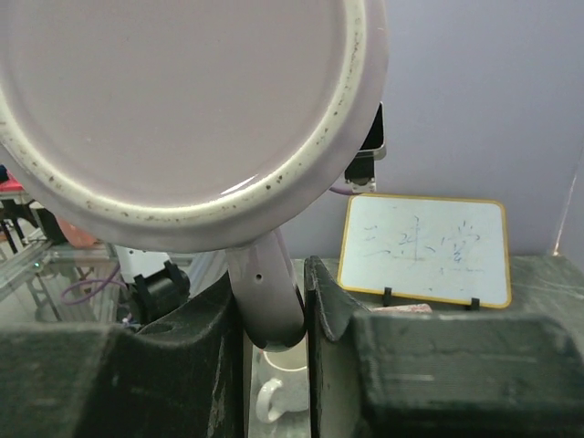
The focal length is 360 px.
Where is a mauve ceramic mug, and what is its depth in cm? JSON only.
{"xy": [244, 102], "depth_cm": 7.7}
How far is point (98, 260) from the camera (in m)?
0.884
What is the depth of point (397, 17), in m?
0.626
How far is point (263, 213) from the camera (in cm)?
8.1
